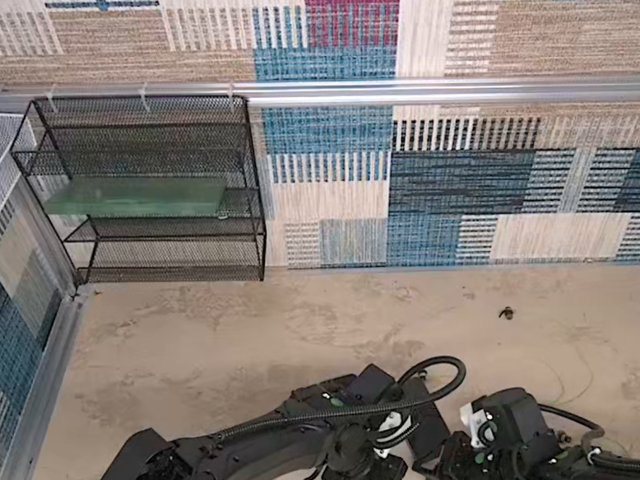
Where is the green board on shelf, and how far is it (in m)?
(65, 196), 1.031 m
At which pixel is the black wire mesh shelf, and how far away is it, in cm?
(149, 188), 108.3 cm
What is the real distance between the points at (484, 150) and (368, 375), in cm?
53.3
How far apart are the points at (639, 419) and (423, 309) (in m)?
0.414
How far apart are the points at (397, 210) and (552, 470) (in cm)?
63.0
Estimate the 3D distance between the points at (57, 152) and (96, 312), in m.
0.320
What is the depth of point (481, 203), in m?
1.169
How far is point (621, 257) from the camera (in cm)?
126.4
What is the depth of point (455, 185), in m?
1.129
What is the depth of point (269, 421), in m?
0.615
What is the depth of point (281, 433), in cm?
60.3
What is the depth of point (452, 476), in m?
0.813
